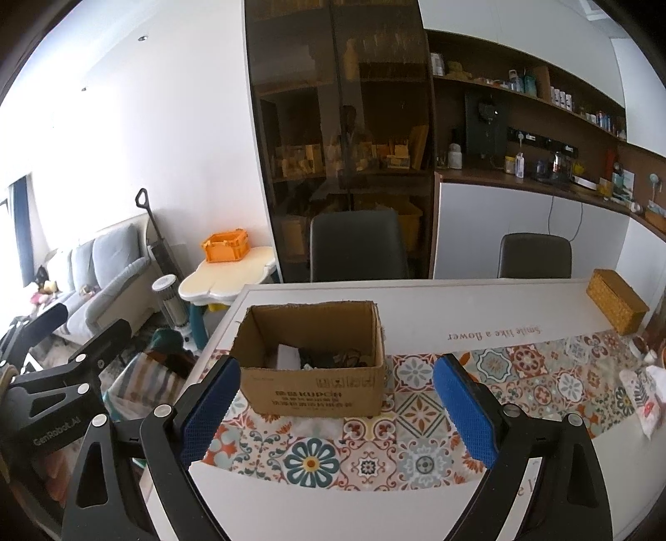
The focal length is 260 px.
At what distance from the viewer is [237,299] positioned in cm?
76.0

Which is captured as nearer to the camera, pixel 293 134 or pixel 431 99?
pixel 431 99

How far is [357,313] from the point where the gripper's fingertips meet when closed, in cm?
32.8

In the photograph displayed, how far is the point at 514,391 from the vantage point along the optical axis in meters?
0.390

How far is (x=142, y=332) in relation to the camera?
1.698m

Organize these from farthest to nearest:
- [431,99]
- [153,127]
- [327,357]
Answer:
[153,127], [431,99], [327,357]

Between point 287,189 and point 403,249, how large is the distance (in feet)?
2.211

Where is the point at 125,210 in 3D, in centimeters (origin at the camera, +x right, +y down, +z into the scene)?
(-189.7, -68.2, 164.3)

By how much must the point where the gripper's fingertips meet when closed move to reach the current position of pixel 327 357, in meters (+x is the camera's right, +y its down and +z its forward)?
(-0.020, 0.104, 0.370)

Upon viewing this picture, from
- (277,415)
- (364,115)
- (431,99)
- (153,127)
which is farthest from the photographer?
(153,127)

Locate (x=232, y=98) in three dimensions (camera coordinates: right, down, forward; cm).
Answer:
(-65.6, -118.9, 119.4)

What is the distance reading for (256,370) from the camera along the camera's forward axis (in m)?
0.336

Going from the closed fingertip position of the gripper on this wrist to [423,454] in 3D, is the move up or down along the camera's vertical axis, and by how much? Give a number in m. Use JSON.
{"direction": "down", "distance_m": 0.234}

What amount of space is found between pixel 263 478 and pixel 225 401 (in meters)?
0.348

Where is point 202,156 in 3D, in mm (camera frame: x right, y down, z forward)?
(-913, -885, 1411)

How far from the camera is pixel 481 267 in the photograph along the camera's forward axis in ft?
3.790

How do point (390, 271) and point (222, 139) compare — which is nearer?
point (390, 271)

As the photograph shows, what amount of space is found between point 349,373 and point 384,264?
75.8 cm

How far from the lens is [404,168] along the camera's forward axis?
1.121 metres

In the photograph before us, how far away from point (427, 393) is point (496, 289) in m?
0.445

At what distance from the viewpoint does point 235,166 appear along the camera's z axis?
144.9 cm

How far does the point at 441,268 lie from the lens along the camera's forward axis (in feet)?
3.936

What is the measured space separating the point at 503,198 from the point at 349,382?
111.5cm

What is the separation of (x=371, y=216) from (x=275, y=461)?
914 mm

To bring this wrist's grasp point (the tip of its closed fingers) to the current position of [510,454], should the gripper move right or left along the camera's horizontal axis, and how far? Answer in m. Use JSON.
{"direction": "right", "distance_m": 0.050}

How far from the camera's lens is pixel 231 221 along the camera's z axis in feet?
5.450
